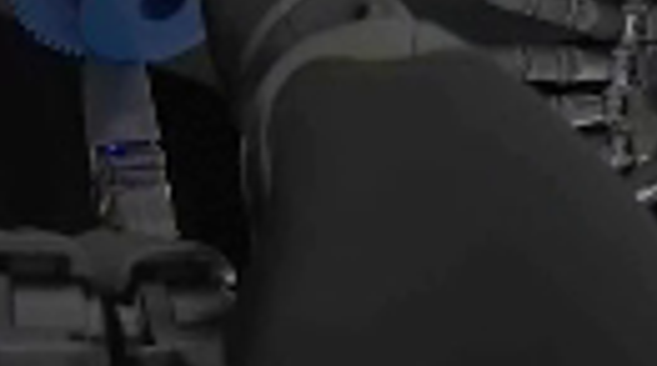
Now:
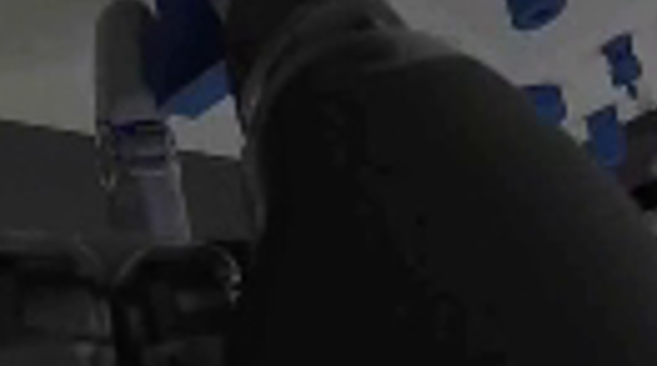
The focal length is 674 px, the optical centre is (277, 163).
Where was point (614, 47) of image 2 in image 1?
out of view
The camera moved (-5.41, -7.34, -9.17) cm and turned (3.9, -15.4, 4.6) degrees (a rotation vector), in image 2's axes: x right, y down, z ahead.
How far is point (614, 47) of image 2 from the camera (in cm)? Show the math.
Same point in image 1: out of view, so can't triangulate
Estimated depth ≈ 26.0 cm
